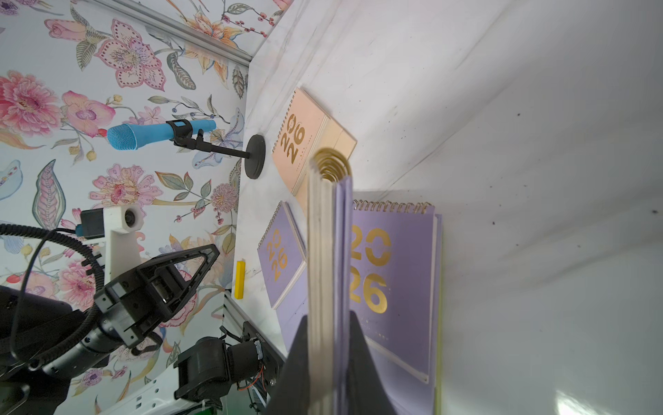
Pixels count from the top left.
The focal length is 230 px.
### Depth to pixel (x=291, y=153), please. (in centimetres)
44.4 centimetres

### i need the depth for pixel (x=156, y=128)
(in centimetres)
50.3 centimetres

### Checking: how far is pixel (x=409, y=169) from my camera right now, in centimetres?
25.6 centimetres

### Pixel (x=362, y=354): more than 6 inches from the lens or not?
No

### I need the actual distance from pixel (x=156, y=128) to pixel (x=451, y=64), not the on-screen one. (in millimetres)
561 millimetres

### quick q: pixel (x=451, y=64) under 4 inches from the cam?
No

